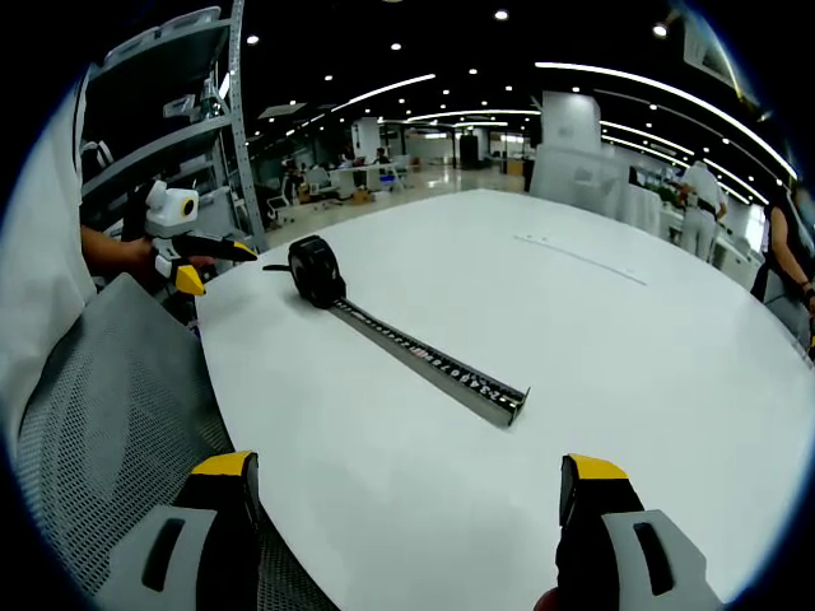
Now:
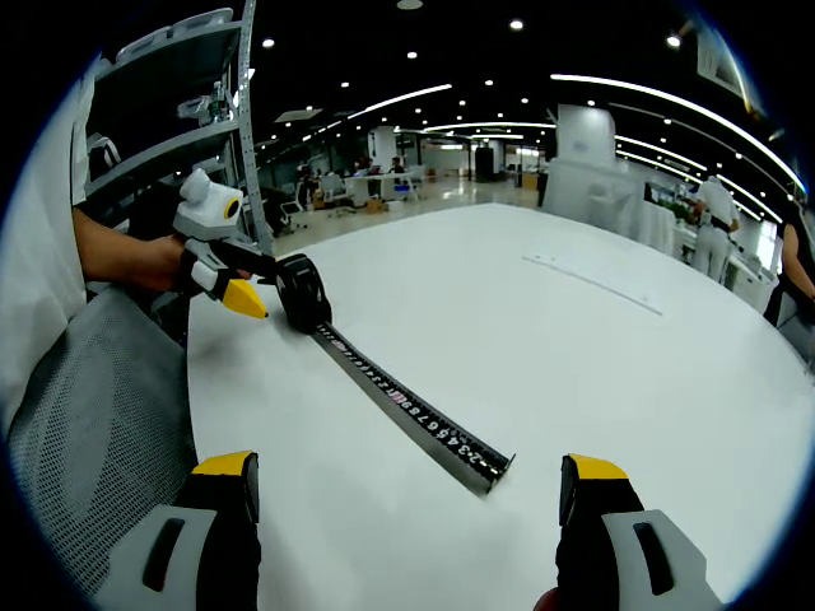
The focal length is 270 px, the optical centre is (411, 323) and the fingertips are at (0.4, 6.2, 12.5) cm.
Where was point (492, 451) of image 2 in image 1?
[509, 389]
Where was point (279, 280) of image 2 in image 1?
[295, 260]
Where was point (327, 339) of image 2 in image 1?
[345, 311]
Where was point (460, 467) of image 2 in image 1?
[482, 407]
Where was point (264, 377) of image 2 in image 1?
[285, 352]
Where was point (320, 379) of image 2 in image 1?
[342, 349]
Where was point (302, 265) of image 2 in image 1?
[317, 245]
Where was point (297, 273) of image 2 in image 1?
[314, 251]
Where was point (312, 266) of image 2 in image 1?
[326, 246]
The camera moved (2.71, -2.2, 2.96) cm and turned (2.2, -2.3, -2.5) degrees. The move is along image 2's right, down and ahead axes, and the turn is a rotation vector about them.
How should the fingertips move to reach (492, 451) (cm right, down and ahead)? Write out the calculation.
In image 1: (509, 389)
Lens distortion: too large to triangulate
Estimated depth ≈ 15.7 cm
Right of the camera ≈ 5.3 cm
Down from the camera ≈ 8.4 cm
From the fingertips = (right, down, depth) - fingertips = (5.3, 8.4, 15.7) - (0.4, 6.2, 12.5) = (4.9, 2.2, 3.2) cm
If I closed now, would that point be between the fingertips? no
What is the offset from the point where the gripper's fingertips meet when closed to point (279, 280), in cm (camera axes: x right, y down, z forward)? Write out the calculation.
In image 1: (295, 260)
Lens distortion: too large to triangulate
Estimated depth ≈ 30.2 cm
Right of the camera ≈ -16.2 cm
Down from the camera ≈ -5.2 cm
From the fingertips = (right, down, depth) - fingertips = (-16.2, -5.2, 30.2) - (0.4, 6.2, 12.5) = (-16.6, -11.4, 17.7) cm
If I closed now, would that point be between the fingertips? no
